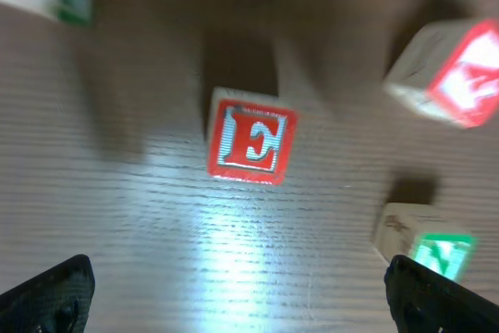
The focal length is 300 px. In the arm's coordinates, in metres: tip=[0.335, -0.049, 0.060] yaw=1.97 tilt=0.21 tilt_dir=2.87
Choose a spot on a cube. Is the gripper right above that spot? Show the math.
Cube: at (459, 70)
Going straight down, the gripper lands at: (218, 192)
Gap right in the image ~ 0.097 m
Gap up in the image ~ 0.062 m
Image right, in the arm's axes = (cos(yaw), sin(yaw)) = (cos(1.97), sin(1.97)) = (-0.389, 0.921)
Image up, in the arm's axes = (-sin(yaw), cos(yaw)) = (-0.921, -0.389)
Move = gap right * image right + gap up * image up = 0.097 * (-0.389, 0.921) + 0.062 * (-0.921, -0.389) = (-0.095, 0.065) m
New position = tip + move = (0.335, -0.049) + (-0.095, 0.065) = (0.240, 0.016) m
Length of the move = sqrt((-0.095)**2 + 0.065**2) = 0.115 m
Lined up (within 0.02 m)? 0.115 >= 0.02, so no
